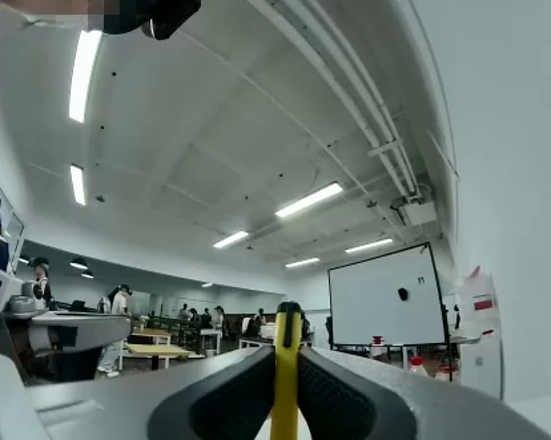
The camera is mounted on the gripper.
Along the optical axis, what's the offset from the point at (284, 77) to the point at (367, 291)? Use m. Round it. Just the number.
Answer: -0.4
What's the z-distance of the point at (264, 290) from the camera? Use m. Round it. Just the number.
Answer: 6.1
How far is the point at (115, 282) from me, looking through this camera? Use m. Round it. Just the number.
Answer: 5.2
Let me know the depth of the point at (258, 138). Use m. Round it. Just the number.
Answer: 3.0
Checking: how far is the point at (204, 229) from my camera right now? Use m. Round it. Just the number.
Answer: 5.7
